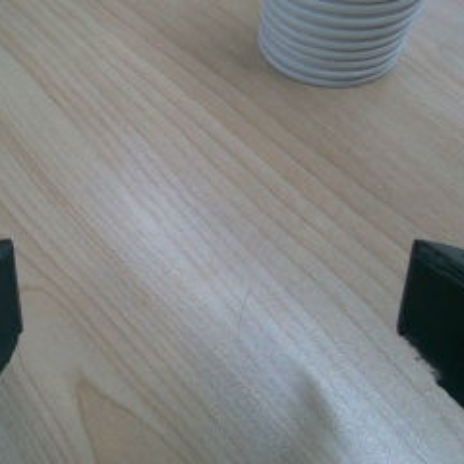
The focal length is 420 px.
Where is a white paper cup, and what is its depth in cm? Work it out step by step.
Location: (329, 41)
Edges: (260, 43), (405, 43)
Size in the image = 405 - 260 = 145 px
Real size ≈ 6.6 cm
Distance = focal length · real size / size in the image = 420 · 6.6 / 145 = 19.1 cm
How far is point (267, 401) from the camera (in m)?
0.130
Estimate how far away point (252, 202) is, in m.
0.170
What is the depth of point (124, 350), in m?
0.141
